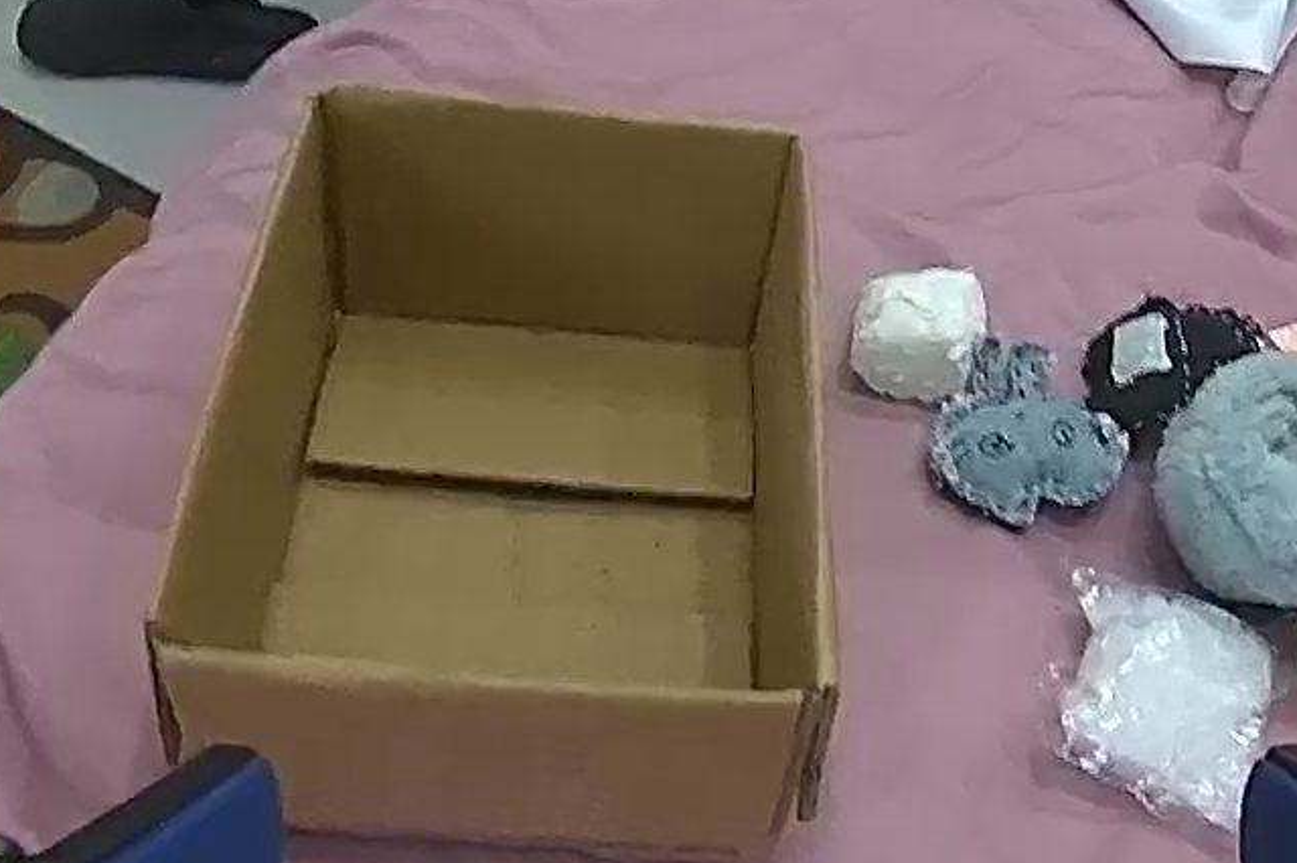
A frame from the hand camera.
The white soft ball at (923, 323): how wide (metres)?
Approximately 0.045 m
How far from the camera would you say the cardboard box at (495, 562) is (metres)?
Approximately 0.449 m
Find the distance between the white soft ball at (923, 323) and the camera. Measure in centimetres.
Approximately 50.9 cm
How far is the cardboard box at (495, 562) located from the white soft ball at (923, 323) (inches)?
Approximately 6.5 in
